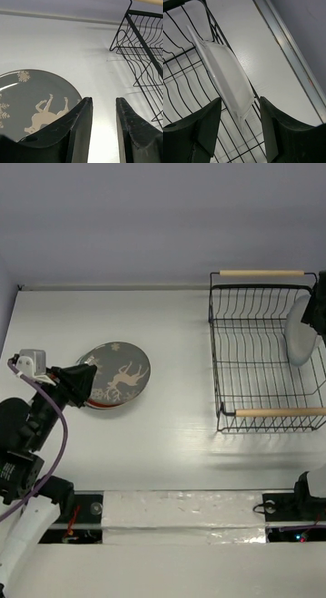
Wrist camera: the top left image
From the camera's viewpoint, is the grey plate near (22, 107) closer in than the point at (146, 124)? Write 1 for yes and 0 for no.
0
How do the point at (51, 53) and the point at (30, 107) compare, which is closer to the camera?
the point at (30, 107)
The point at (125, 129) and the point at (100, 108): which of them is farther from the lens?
the point at (100, 108)
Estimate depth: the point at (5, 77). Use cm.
42.3 cm
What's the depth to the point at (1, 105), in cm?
40.4 cm
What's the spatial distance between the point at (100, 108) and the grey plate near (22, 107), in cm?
19.1 cm
